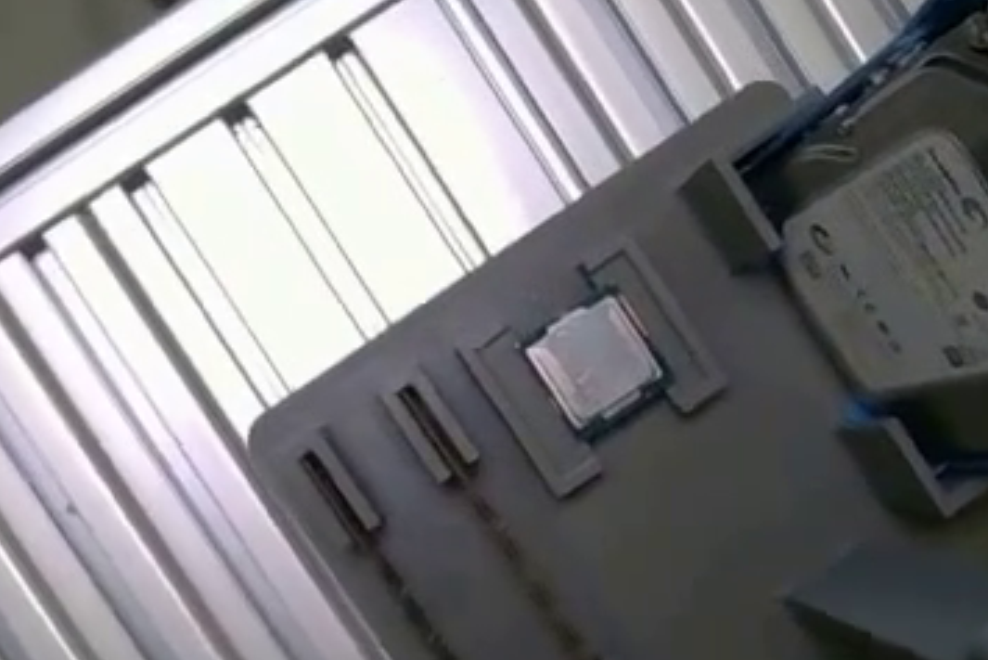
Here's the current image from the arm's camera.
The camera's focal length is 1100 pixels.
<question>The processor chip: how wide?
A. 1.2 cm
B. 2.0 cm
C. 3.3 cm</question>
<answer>C</answer>
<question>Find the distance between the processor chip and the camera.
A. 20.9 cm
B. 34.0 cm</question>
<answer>B</answer>
